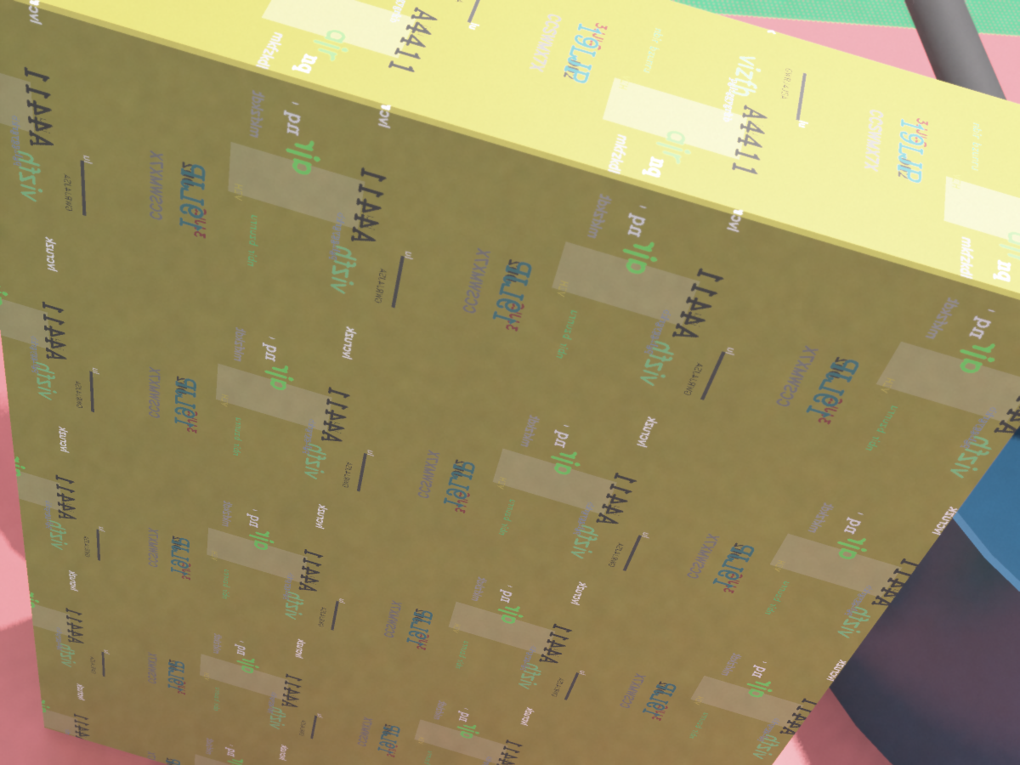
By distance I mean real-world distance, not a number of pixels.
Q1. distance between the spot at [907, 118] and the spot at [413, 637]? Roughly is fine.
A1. Estimated: 19 centimetres.

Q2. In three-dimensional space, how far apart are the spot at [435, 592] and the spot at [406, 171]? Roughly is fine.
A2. About 14 centimetres.

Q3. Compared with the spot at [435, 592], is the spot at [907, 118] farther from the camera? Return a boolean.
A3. false

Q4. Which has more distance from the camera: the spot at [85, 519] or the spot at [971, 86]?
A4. The spot at [971, 86] is more distant.

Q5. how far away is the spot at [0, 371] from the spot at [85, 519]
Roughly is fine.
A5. I'd say 21 centimetres.

